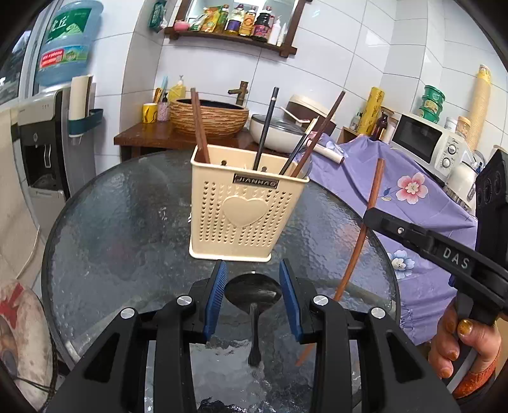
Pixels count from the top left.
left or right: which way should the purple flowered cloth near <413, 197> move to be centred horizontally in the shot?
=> left
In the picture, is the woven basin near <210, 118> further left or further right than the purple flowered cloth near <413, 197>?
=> left
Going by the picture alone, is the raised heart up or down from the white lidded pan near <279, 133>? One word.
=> down
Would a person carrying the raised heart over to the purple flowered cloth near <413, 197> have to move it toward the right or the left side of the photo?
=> right
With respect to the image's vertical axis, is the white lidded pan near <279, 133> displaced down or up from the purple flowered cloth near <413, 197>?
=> up
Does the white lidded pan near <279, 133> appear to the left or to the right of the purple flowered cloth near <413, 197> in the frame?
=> left
